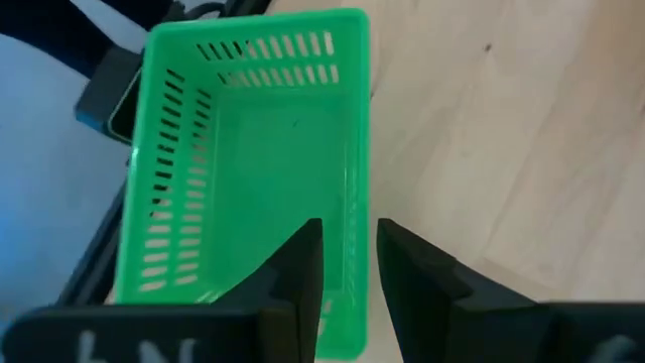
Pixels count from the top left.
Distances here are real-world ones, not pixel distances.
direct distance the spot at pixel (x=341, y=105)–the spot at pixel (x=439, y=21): 82 millimetres
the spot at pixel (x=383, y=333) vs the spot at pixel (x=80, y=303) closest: the spot at pixel (x=383, y=333)
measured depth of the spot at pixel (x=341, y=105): 204 millimetres
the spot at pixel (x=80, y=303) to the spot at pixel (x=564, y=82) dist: 324 millimetres
